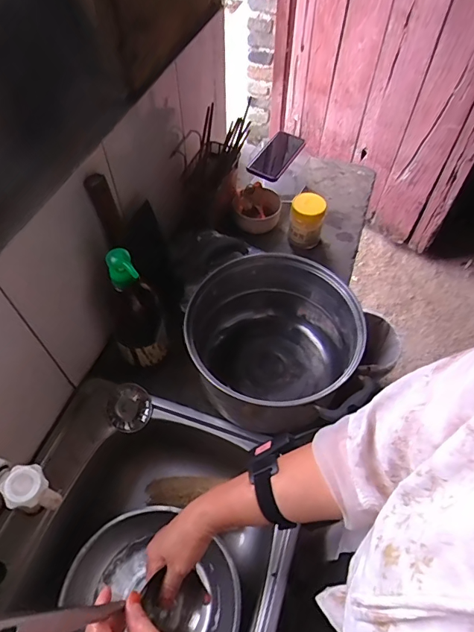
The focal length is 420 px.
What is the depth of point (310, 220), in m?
0.906
